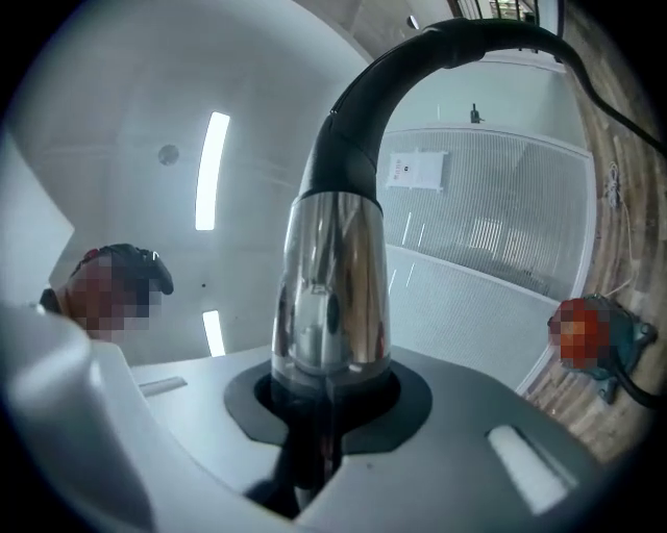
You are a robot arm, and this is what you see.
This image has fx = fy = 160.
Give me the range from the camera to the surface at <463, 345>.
Estimated at 36.7 inches.
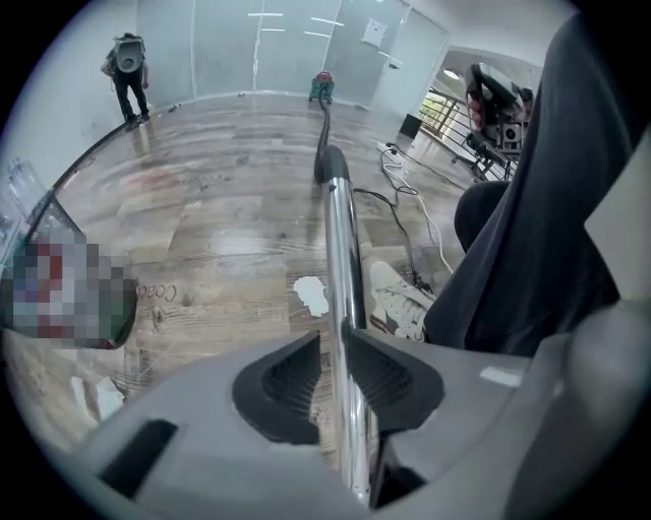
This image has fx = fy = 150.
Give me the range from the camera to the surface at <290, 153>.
Estimated at 22.9 inches.
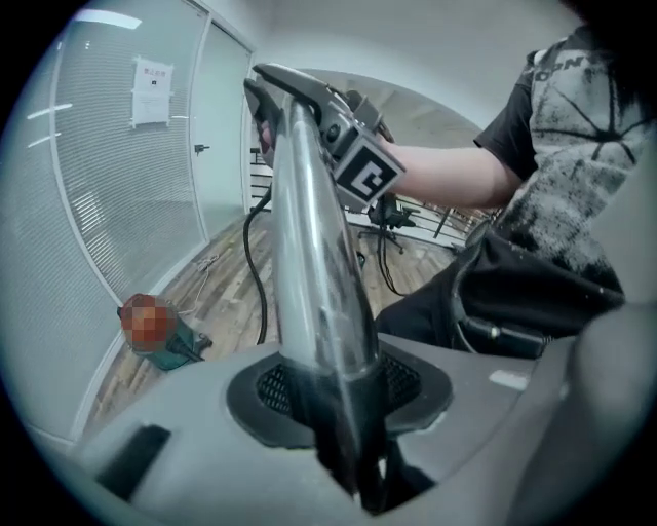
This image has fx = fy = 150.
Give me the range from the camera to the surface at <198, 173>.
Estimated at 44.7 inches.
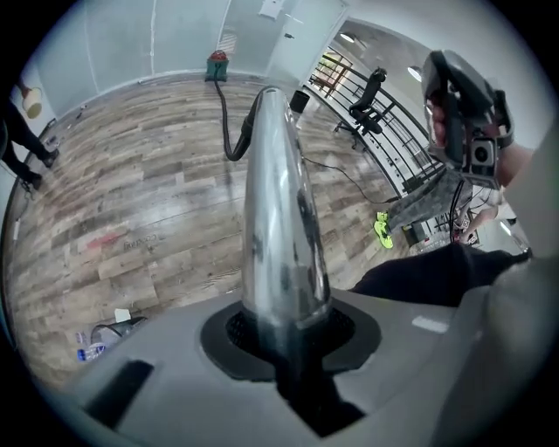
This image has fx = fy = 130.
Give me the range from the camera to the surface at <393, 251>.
Estimated at 46.7 inches.
